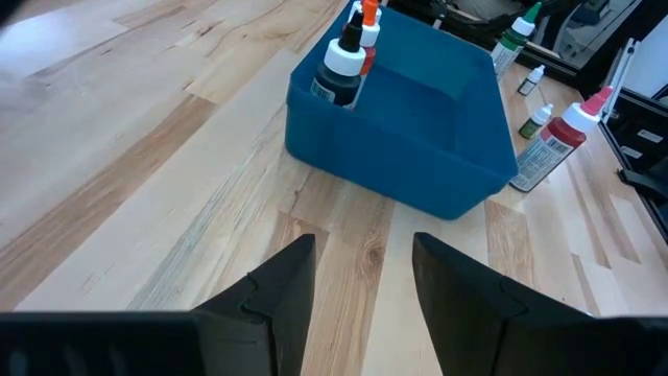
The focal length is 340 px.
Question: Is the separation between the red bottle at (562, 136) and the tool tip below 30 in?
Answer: yes

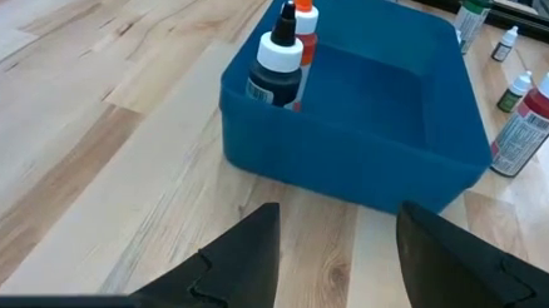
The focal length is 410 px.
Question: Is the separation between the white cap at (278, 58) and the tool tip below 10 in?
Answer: yes

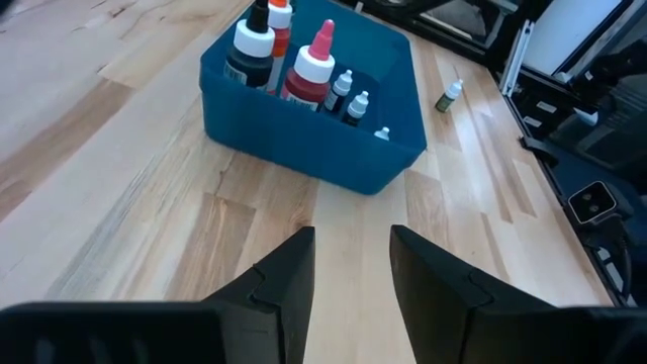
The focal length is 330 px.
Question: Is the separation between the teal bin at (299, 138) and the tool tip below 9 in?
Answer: yes

